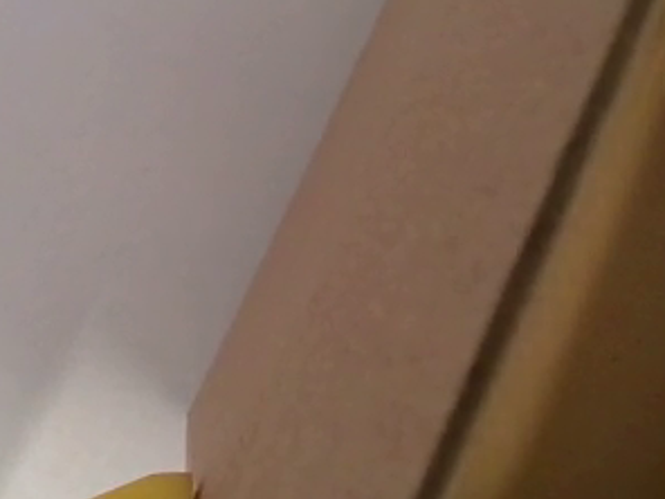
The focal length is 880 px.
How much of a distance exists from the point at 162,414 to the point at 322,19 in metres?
0.105

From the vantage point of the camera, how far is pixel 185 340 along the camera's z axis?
210mm

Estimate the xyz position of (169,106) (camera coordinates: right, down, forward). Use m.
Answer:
(-0.040, -0.035, 0.212)

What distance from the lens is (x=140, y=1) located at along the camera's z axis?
21.2cm

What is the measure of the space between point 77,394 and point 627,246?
0.458 ft

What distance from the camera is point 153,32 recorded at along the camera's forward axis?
0.212 meters

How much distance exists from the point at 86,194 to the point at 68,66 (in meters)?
0.032

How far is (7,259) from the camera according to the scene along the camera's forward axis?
0.202m

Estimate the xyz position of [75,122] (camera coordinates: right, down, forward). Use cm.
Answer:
(-6.2, -3.1, 20.7)

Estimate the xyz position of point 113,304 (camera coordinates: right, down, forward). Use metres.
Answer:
(-0.052, 0.013, 0.207)

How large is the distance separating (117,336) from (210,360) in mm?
23

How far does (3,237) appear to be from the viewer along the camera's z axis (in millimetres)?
202

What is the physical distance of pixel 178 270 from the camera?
0.211m

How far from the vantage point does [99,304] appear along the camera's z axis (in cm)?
20.6

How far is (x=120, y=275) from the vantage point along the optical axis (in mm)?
208

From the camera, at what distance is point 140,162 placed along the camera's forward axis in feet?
0.689

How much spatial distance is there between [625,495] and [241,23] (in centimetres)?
14.8
